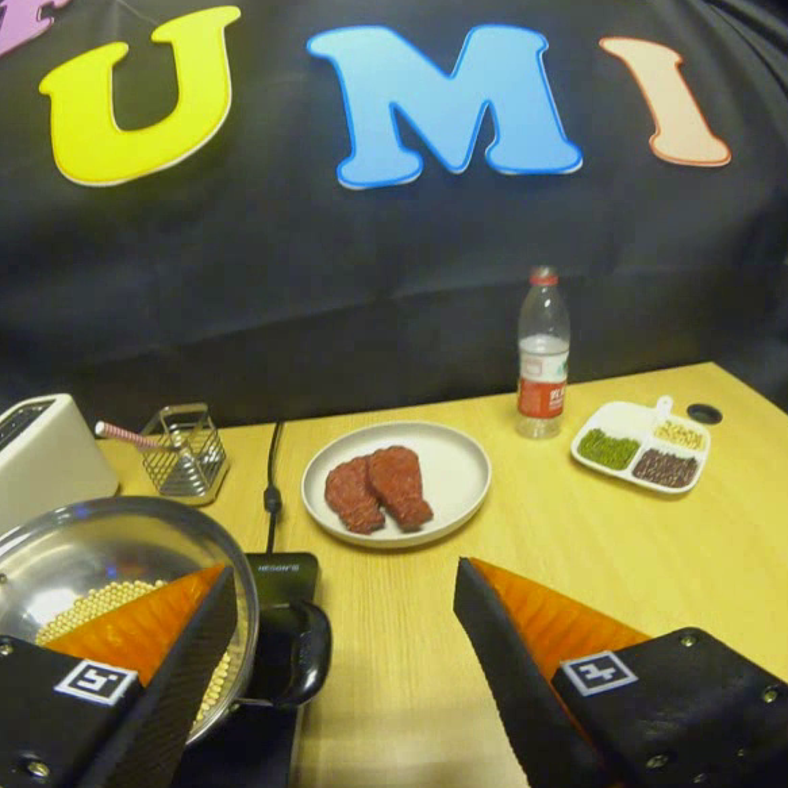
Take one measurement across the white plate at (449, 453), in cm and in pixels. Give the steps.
Actual size ≈ 20.2 cm
Edge pixels: (302, 485), (488, 485)
Apparent size = 488 - 302 = 186 px
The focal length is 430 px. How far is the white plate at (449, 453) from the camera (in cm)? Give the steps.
Distance = focal length × actual size / apparent size = 430 × 20.2 / 186 = 46.7 cm
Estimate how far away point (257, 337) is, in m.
0.61
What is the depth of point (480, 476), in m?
0.44
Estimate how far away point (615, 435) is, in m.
0.45
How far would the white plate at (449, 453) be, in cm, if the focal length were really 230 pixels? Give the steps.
Distance = focal length × actual size / apparent size = 230 × 20.2 / 186 = 25.0 cm
